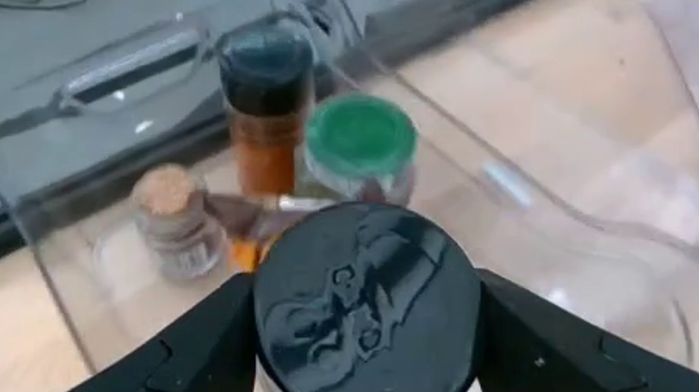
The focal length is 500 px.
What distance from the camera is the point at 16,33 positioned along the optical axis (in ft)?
5.544

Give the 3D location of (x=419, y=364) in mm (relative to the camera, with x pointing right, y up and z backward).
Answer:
(12, -29, -87)

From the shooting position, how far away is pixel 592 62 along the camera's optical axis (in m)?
0.413

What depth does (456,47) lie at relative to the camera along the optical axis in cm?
41.4

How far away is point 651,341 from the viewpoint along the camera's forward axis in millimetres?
277

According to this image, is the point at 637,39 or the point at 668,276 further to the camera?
the point at 637,39

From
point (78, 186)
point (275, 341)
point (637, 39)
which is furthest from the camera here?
point (637, 39)

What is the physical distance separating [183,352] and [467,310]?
5.1 centimetres

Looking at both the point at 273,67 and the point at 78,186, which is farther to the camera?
the point at 78,186

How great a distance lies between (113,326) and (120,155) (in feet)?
0.342

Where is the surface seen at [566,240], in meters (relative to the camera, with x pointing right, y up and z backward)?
(0.129, -0.027, -0.311)

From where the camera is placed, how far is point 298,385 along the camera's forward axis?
82 millimetres

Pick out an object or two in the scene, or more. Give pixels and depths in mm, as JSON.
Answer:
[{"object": "spice jar", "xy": [364, 323], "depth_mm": 89}, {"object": "small cork-topped jar", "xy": [179, 219], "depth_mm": 236}]

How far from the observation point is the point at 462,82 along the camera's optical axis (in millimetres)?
389

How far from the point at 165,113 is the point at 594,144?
291 mm

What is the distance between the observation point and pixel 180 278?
0.272 metres

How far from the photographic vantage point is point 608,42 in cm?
42.9
